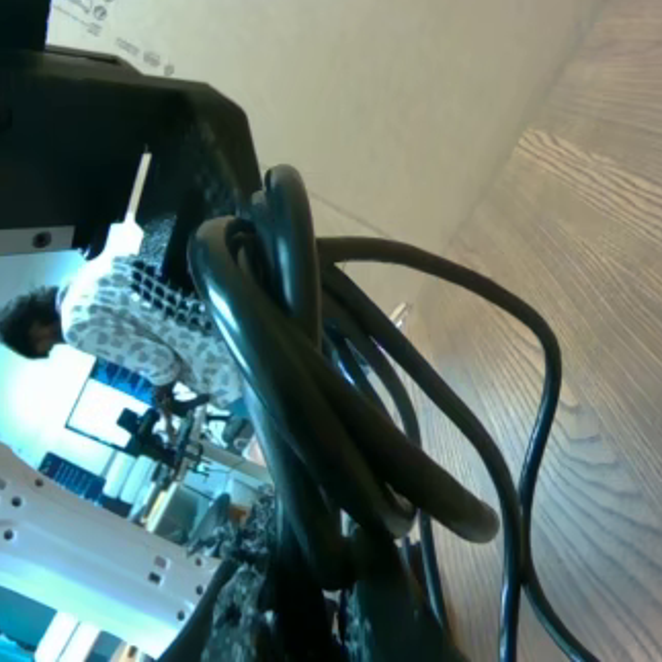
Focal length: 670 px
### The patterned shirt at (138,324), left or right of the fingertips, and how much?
6.0 cm to the left

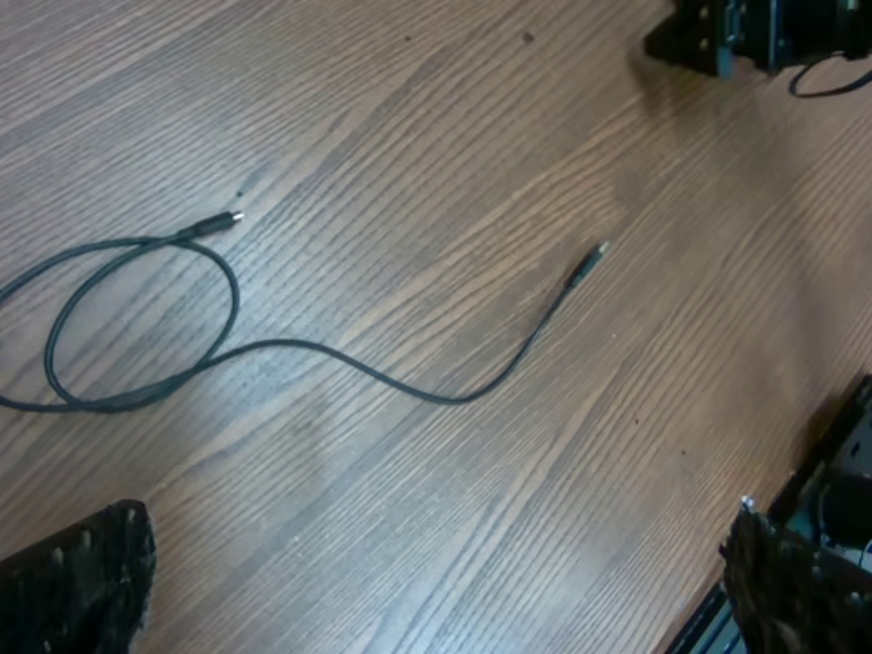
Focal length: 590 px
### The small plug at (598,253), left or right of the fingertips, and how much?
12.2 cm to the right

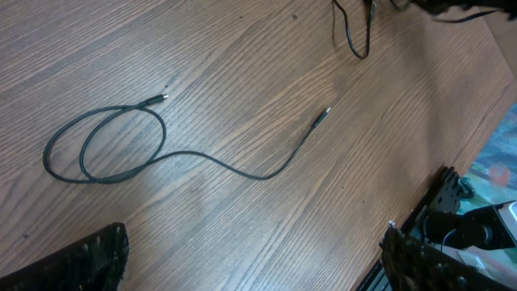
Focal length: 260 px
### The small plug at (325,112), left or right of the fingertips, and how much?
12.1 cm to the right

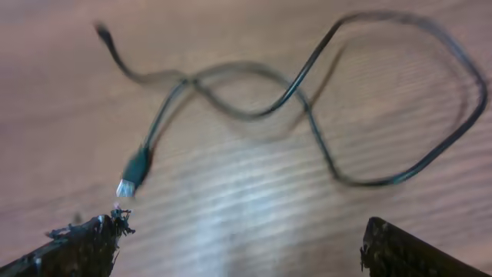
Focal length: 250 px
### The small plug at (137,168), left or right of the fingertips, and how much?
10.5 cm to the left

